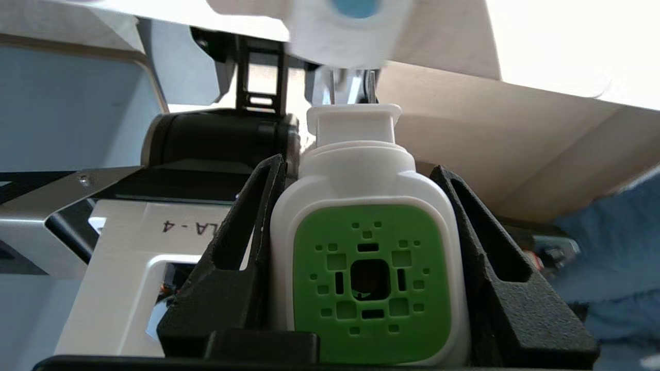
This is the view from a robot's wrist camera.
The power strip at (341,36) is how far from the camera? 13.8 cm
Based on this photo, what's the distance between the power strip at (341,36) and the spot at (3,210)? 34.7 cm
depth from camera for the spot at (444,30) 18.6 cm
